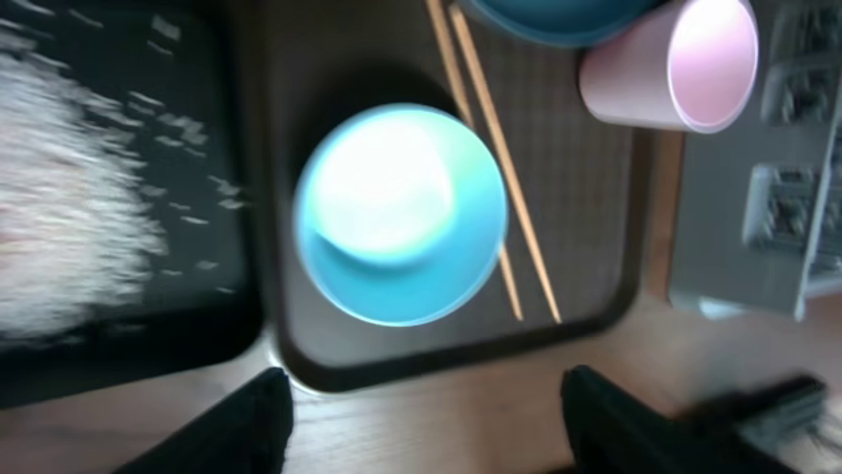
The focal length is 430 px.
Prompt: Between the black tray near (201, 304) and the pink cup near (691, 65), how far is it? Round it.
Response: 0.34 m

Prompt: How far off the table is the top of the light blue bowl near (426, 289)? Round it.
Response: 0.05 m

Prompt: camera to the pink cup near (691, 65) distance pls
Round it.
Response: 0.27 m

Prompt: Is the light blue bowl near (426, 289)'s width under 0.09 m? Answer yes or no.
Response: no

